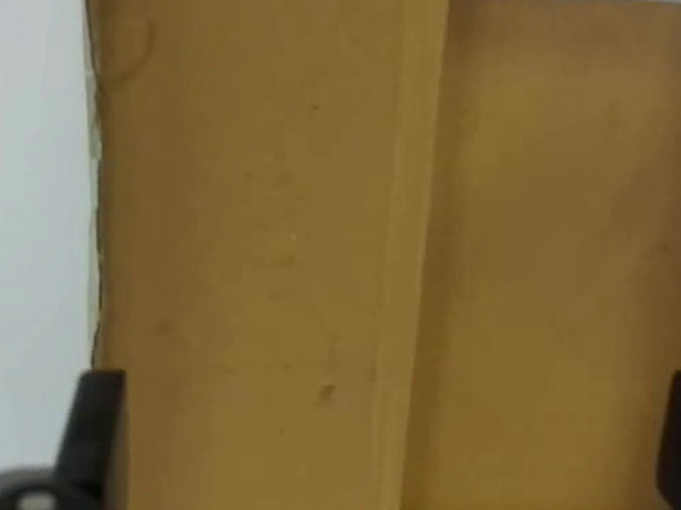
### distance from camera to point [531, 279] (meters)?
0.432

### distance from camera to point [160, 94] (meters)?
0.307

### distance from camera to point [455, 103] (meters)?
0.405

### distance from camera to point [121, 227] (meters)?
0.313

